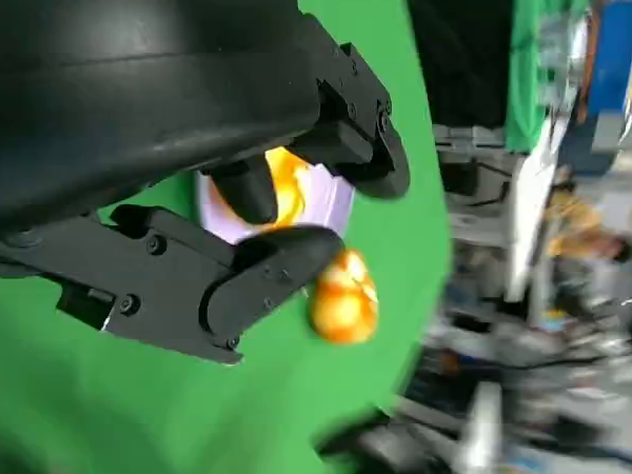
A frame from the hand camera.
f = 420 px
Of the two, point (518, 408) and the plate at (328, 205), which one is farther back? Looks like point (518, 408).
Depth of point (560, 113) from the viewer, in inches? 38.7 in from the camera.
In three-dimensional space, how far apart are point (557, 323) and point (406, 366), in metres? It comes to 1.990 m.
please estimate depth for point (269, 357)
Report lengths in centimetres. 38.6 cm from the camera.
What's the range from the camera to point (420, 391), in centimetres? Approximately 246.1 cm.
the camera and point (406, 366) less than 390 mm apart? no
